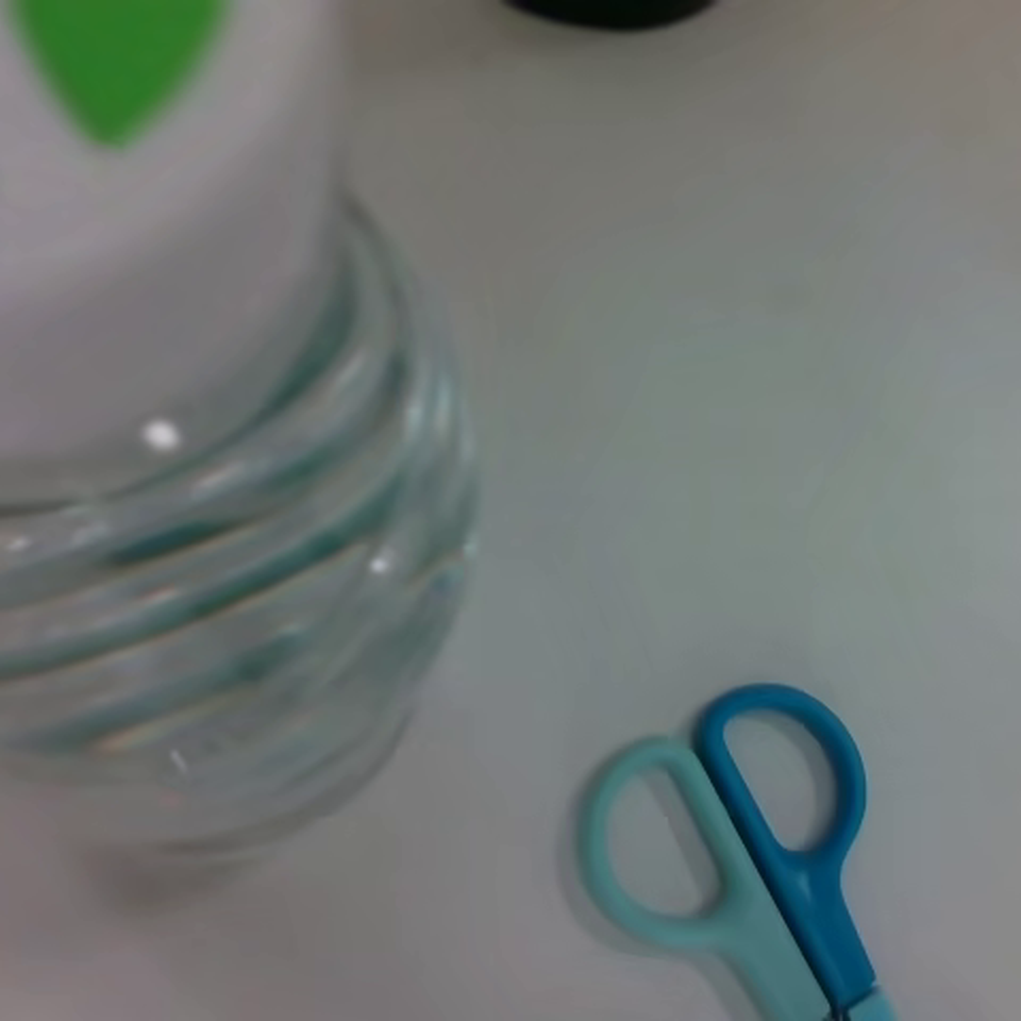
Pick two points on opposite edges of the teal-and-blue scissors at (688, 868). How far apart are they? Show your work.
Real size: about 4.7 cm
Endpoints: (584, 882), (848, 849)
Apparent size = sqrt((848 - 584)^2 + (882 - 849)^2) = 266 px
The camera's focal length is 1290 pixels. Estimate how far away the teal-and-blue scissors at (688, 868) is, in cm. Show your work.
Distance from the camera = focal length * real size / apparent size = 1290 * 4.7 / 266 = 22.8 cm
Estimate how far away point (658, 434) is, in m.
0.25
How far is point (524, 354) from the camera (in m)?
0.24
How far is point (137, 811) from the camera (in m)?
0.21
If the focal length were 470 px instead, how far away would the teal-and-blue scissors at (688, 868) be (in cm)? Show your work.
Distance from the camera = focal length * real size / apparent size = 470 * 4.7 / 266 = 8.3 cm
